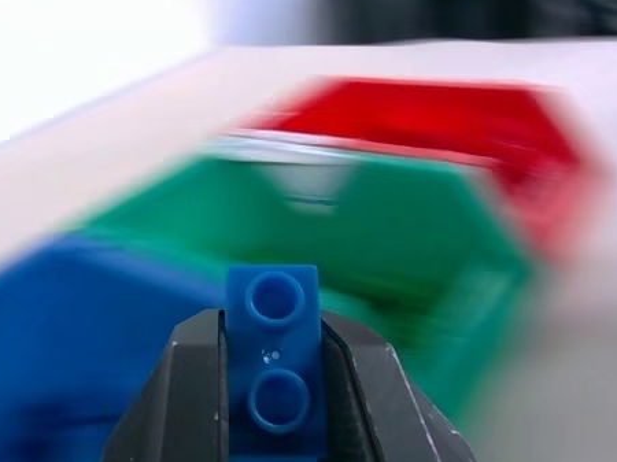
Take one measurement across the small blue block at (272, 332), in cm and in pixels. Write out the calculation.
True size ≈ 2.9 cm
Edges: (270, 266), (278, 453)
Size in pixels = √((278 − 270)² + (453 − 266)²) = 187 px
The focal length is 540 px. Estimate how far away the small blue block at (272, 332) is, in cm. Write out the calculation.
Distance = focal length × true size / size in pixels = 540 × 2.9 / 187 = 8.4 cm
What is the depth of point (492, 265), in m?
0.243
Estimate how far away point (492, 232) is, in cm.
23.6
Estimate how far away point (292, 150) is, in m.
0.286
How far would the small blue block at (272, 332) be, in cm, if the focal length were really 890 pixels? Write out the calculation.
Distance = focal length × true size / size in pixels = 890 × 2.9 / 187 = 13.8 cm
